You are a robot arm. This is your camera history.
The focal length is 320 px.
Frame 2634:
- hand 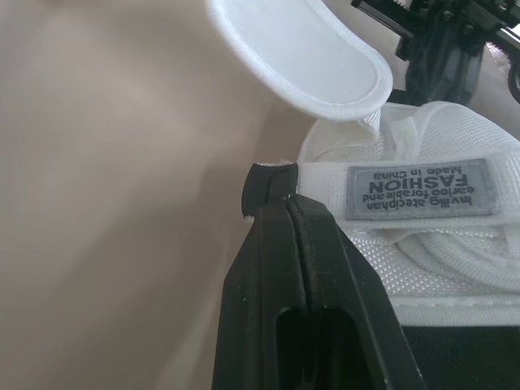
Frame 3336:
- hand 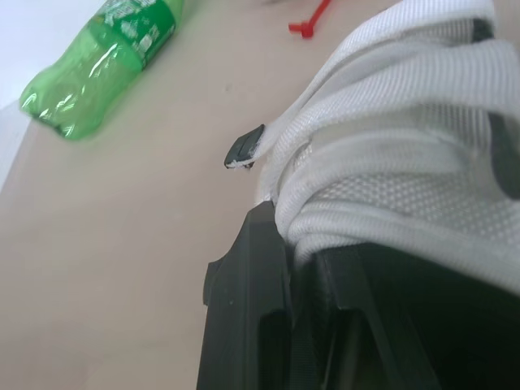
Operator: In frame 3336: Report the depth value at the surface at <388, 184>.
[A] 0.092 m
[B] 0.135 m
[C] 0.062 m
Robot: C
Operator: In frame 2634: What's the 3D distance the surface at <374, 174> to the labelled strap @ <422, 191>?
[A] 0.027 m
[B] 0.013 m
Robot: B
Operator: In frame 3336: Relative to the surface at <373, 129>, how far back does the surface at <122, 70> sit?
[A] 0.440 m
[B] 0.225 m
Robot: B
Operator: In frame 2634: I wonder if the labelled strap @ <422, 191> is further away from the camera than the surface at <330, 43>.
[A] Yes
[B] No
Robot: B
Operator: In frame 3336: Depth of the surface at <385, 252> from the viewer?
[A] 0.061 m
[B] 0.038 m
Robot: A
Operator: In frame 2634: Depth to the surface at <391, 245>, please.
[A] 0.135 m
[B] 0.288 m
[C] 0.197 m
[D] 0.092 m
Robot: D
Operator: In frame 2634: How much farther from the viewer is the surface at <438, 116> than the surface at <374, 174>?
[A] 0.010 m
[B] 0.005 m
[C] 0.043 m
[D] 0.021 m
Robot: D
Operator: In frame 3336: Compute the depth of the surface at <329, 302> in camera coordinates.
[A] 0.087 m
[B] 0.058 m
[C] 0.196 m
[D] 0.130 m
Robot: B
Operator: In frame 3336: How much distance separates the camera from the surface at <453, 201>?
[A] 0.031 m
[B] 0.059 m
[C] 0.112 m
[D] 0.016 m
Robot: B
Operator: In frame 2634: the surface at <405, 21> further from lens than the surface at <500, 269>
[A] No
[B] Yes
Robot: B
